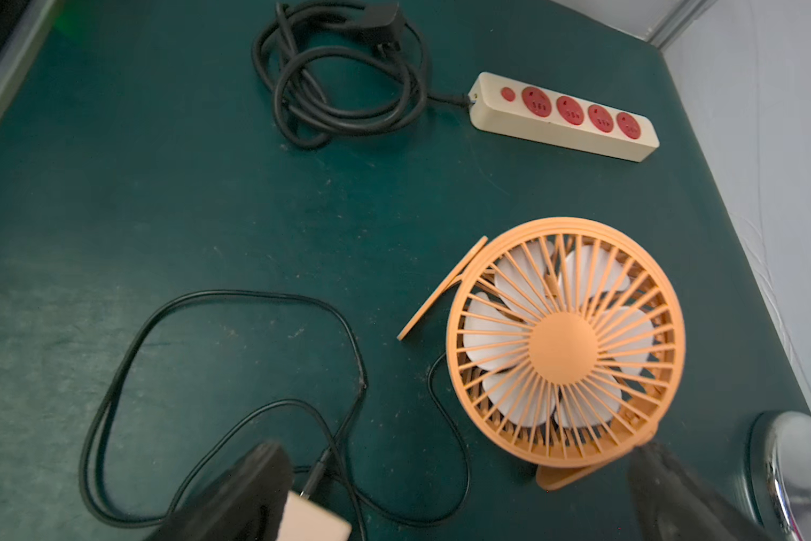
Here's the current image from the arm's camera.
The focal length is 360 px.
Teleop check: in the wrist view, should I jog up or down to line up with the pale pink plug adapter, and how far (cm)? -> Down by 11.1 cm.
How far is the orange desk fan in front of your fingers, counting only the direction they point (cm)? -> 9.0 cm.
Am I to the right of the pale pink plug adapter, meaning I should slide left? Yes or no? -> Yes.
From this vantage point, how far off is the pale pink plug adapter (cm)? -> 18.1 cm.
Measure the sideways offset of the orange desk fan from the jaws. I need it in cm. -> Right by 5.8 cm.
